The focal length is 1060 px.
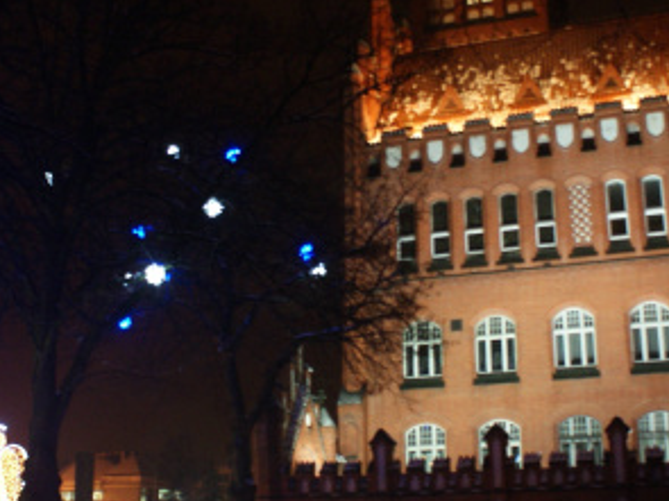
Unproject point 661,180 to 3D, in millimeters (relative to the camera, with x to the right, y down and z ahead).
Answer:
(11578, -2495, 37431)

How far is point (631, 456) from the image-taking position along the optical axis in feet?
94.5

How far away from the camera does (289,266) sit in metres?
22.4

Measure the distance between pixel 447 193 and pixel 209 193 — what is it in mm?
21901

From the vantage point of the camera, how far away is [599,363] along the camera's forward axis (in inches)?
1426

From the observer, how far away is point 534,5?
42635mm

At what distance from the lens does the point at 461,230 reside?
3933 centimetres

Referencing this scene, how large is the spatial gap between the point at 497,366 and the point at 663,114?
1073 centimetres

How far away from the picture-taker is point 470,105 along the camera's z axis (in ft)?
135

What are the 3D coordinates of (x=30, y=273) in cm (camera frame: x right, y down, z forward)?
(-595, 44, 2101)

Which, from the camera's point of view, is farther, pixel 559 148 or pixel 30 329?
pixel 559 148

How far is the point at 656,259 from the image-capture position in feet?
120

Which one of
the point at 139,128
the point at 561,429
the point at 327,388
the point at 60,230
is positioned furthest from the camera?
the point at 327,388

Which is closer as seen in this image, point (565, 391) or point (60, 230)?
point (60, 230)

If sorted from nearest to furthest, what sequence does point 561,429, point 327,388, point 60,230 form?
1. point 60,230
2. point 561,429
3. point 327,388

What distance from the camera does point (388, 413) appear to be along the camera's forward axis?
1524 inches

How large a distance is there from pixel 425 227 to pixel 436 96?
5.54m

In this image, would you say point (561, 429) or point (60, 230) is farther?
point (561, 429)

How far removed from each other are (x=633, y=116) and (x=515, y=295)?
7714mm

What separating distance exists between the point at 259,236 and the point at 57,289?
389cm

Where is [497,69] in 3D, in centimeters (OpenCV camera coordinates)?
(648, -720, 4194)

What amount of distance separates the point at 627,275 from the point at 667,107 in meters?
6.25

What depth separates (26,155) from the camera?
1686cm
